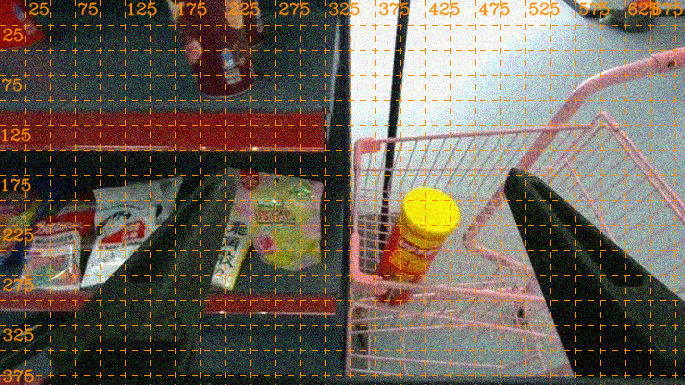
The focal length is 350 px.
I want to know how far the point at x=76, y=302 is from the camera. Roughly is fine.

69 cm from the camera.

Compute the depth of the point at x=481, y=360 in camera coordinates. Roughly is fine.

Estimated at 106 cm.

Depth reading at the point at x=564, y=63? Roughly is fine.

Estimated at 231 cm.

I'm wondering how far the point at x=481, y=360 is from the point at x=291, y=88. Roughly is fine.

103 cm

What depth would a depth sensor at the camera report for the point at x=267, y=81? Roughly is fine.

I'd say 40 cm.

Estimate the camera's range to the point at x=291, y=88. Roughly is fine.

Maybe 39 cm.

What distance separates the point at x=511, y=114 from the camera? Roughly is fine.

Roughly 198 cm.

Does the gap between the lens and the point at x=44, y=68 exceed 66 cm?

no

